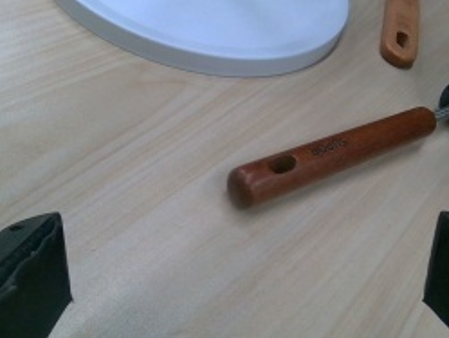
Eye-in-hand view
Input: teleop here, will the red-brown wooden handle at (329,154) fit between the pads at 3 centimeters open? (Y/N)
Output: Y
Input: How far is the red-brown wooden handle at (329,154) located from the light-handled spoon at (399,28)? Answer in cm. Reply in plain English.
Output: Approximately 16 centimeters.
